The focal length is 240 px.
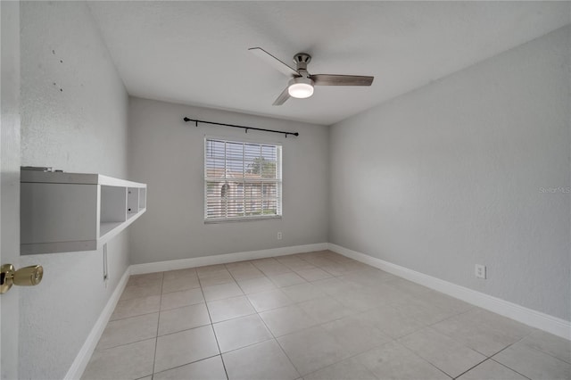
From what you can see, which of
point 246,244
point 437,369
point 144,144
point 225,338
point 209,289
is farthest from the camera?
point 246,244

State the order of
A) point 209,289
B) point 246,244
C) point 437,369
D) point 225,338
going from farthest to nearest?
1. point 246,244
2. point 209,289
3. point 225,338
4. point 437,369

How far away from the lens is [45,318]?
3.68 ft

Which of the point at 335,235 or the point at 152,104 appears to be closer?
the point at 152,104

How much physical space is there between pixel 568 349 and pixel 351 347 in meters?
1.58

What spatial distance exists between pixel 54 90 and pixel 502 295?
369 cm

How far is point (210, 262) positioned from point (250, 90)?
2.57m

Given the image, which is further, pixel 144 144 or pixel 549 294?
pixel 144 144

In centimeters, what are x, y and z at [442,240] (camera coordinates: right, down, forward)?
(179, 57, 271)

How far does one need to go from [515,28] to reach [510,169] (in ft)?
3.81

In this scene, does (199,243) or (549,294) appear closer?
(549,294)

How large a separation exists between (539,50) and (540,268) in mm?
1831

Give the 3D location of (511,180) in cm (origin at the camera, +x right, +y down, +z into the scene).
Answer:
(206, -9, 217)

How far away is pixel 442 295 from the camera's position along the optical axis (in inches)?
104

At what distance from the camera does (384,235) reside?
346cm

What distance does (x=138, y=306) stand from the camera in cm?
238

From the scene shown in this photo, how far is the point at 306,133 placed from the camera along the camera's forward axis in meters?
4.47

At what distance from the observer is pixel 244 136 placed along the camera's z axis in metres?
3.93

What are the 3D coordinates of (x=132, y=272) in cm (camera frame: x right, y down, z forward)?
(-208, 112, 325)

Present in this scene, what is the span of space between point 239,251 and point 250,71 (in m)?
2.66

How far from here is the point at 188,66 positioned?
249 cm

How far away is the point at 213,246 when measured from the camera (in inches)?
146

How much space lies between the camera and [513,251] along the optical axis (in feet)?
7.10
